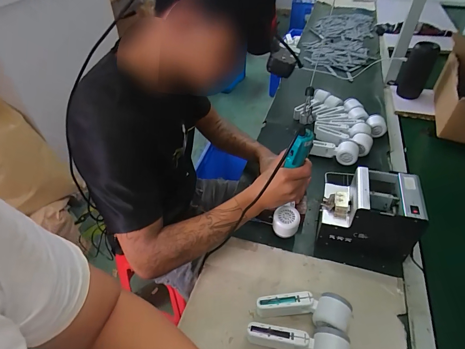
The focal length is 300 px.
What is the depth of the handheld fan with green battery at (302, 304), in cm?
53.8
